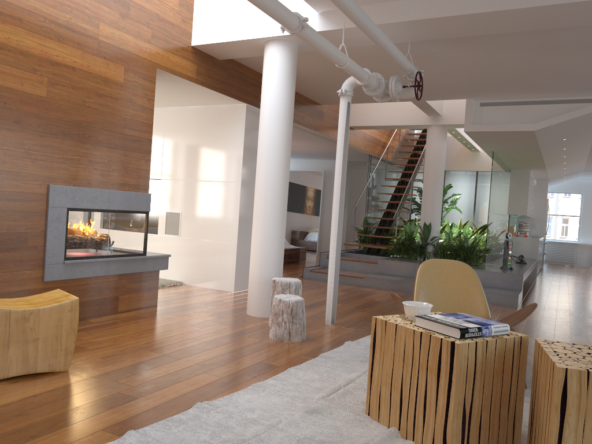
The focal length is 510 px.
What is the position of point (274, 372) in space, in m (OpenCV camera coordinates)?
(-0.14, 0.95, 3.23)

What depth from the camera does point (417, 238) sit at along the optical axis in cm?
940

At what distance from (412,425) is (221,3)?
427 cm

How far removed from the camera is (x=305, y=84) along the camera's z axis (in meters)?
6.78

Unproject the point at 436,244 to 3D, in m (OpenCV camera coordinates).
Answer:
(2.28, 0.37, 8.33)

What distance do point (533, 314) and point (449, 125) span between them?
11.3 ft

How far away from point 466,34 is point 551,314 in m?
3.64

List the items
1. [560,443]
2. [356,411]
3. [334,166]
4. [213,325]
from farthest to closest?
[334,166]
[213,325]
[356,411]
[560,443]

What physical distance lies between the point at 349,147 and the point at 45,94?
6.44m

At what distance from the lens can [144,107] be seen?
4685mm

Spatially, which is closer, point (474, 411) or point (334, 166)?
point (474, 411)

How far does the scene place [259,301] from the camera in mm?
4860

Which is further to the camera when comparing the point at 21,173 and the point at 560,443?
the point at 21,173

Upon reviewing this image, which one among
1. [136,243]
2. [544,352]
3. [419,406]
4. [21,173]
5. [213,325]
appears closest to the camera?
[544,352]

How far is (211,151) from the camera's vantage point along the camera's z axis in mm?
6374

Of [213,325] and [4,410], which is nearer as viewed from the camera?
[4,410]

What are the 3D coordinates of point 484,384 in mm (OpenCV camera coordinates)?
(827, 713, 2247)

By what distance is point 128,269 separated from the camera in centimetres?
463

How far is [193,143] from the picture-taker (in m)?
6.51

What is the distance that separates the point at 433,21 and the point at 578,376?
3.14 m

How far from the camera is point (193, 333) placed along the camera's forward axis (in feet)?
13.3

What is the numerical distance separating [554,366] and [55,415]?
216 cm

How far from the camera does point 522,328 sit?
5.18 metres
